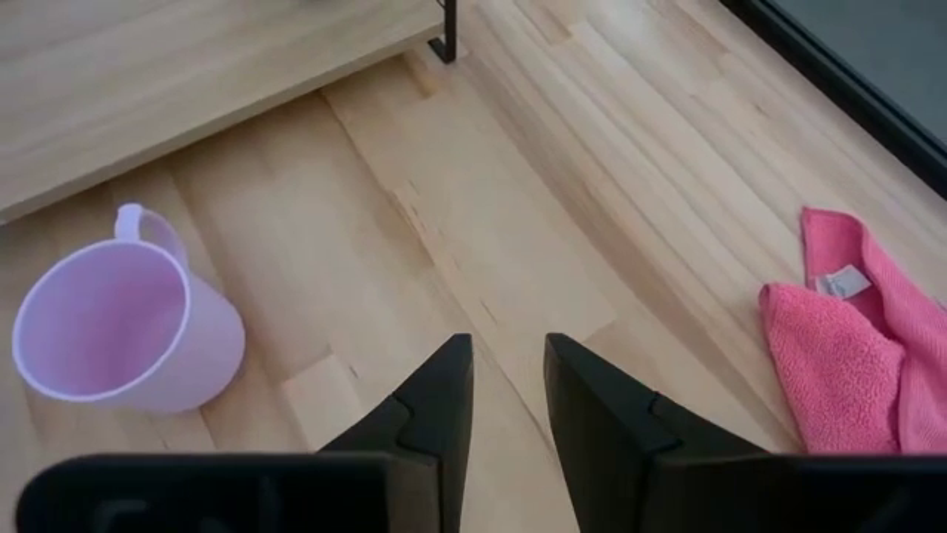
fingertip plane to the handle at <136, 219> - 17.6 cm
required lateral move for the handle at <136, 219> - left
